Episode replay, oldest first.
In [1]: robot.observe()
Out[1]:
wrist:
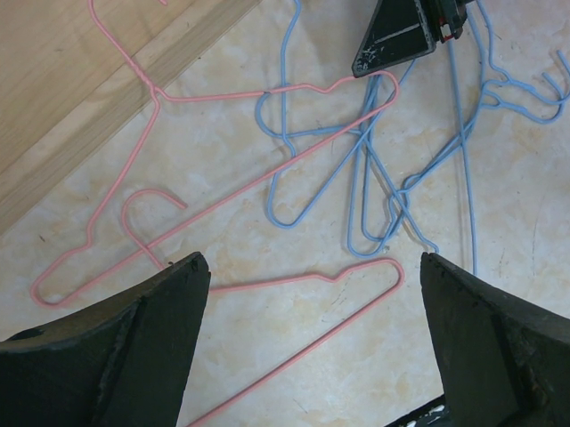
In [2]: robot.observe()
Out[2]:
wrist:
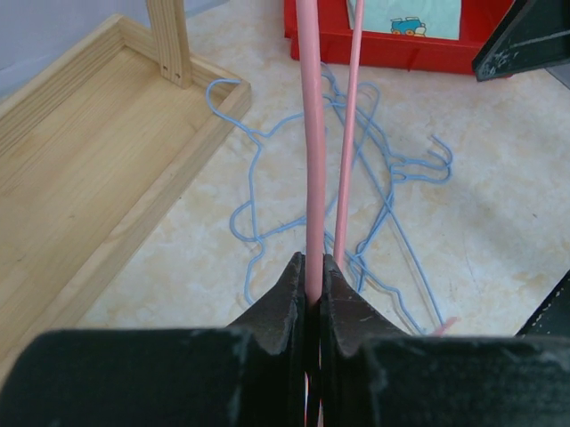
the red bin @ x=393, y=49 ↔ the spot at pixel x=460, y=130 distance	17 cm
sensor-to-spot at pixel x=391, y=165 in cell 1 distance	40 cm
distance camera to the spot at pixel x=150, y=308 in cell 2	47 cm
